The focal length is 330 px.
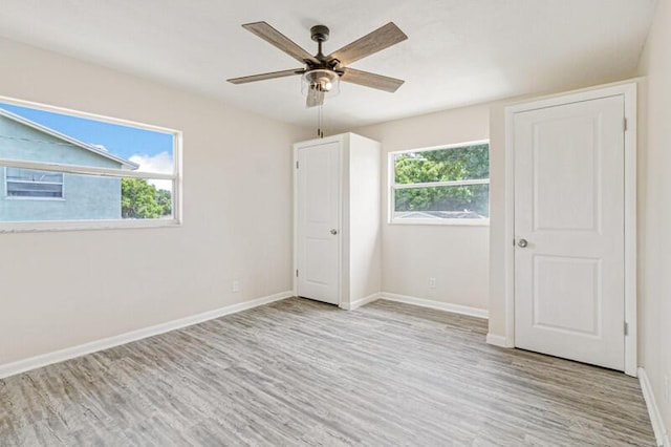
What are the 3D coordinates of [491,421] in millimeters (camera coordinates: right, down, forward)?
(911, 1157, 1918)

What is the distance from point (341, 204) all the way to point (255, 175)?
117 centimetres

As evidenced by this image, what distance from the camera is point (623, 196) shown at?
2453 millimetres

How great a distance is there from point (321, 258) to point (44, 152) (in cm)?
300

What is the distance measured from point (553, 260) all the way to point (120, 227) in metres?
3.84

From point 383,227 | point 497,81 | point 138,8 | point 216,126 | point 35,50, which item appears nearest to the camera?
point 138,8

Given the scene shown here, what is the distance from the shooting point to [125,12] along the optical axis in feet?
6.93

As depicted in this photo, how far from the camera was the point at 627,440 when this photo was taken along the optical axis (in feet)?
5.73

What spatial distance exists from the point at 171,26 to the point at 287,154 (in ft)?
8.16

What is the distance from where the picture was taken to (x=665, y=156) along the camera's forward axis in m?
1.77

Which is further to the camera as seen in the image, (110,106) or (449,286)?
(449,286)

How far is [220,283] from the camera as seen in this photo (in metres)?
3.85

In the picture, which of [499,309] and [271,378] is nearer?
[271,378]

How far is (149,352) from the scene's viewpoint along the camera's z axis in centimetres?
286

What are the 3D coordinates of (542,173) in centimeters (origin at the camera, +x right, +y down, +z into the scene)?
(174, -42, 276)

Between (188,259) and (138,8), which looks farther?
(188,259)

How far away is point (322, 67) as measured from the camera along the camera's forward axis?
84.0 inches

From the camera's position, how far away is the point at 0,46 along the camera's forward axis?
2.39m

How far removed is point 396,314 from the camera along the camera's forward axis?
393cm

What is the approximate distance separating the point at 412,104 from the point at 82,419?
4.00m

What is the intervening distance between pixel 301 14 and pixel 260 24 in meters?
0.63

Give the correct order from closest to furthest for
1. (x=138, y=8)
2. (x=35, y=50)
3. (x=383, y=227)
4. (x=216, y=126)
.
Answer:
(x=138, y=8), (x=35, y=50), (x=216, y=126), (x=383, y=227)

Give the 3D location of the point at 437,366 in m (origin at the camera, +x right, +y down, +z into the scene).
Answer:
(0.81, 1.13, 2.59)
